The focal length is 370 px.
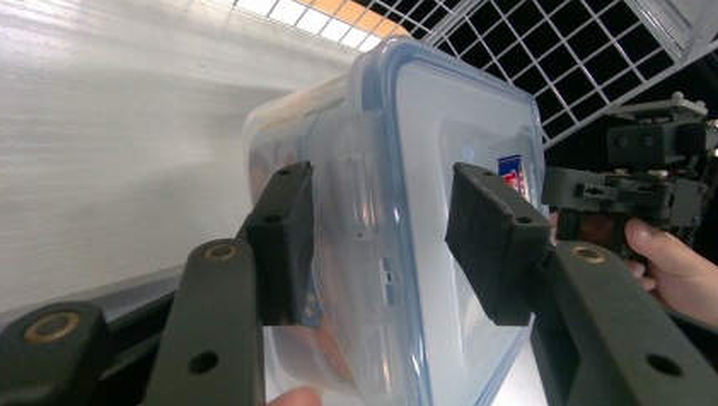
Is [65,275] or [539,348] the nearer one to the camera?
[539,348]

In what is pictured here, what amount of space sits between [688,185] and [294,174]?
0.858 feet

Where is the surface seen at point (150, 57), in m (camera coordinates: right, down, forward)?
(-0.097, -0.068, 0.171)

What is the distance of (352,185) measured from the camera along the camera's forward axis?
0.101 m

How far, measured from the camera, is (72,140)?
0.123m

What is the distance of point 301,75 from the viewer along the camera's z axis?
0.862ft

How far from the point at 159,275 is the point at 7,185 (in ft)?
0.163

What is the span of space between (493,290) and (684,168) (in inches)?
9.78

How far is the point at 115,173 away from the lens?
0.128 metres

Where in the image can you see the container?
(423,185)

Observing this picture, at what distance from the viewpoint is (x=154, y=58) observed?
0.172 meters

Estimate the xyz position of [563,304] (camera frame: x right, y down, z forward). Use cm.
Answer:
(3.6, 1.8, 6.4)

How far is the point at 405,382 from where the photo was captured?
0.102 meters

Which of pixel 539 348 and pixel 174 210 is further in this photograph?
pixel 174 210

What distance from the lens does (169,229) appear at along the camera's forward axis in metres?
0.131

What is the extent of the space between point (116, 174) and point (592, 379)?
14.4 cm

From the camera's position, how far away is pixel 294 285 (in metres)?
0.081
